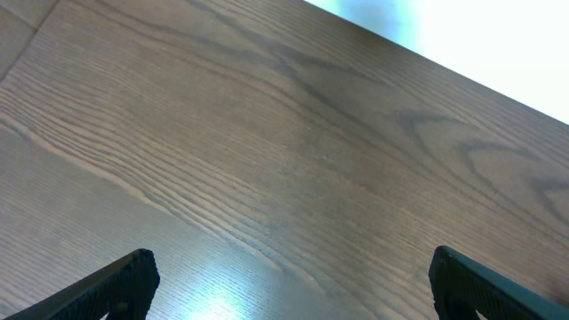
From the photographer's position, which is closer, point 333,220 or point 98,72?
point 333,220

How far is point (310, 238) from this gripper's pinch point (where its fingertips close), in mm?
290

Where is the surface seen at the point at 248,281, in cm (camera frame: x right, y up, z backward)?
(-4.8, -15.3, -36.4)

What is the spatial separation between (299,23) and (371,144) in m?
0.207

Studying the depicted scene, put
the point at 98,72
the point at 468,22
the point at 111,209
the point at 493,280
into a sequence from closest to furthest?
1. the point at 493,280
2. the point at 468,22
3. the point at 111,209
4. the point at 98,72

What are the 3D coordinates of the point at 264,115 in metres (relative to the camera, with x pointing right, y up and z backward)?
(-0.031, 0.063, -0.401)

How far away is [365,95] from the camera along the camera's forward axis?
409 millimetres

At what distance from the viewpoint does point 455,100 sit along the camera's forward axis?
412 mm

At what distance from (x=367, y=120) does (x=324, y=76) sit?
0.288 feet

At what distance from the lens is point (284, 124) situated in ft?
1.310

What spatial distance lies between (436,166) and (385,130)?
0.279ft

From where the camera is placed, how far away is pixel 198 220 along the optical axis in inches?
14.75

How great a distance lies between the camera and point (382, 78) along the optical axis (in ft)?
1.358

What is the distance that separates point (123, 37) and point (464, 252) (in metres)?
0.560

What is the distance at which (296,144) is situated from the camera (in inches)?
15.55

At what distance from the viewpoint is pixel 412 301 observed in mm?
365

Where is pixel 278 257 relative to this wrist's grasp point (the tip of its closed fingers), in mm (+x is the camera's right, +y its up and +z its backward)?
(-9, -90, -275)

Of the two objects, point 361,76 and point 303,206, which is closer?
point 303,206

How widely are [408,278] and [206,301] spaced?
259mm

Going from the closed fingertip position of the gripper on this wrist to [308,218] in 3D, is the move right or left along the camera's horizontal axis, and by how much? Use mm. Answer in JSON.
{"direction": "right", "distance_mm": 29}

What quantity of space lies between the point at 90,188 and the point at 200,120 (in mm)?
170

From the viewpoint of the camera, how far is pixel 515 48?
13.13 inches

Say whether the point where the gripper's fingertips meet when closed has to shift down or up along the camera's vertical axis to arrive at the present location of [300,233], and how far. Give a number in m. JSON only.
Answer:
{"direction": "down", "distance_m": 0.061}

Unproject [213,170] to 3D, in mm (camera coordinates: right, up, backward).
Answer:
(-97, -13, -386)

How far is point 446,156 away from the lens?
39.8 centimetres

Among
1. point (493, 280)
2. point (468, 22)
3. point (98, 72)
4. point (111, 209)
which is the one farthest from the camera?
point (98, 72)

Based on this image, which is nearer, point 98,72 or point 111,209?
point 111,209
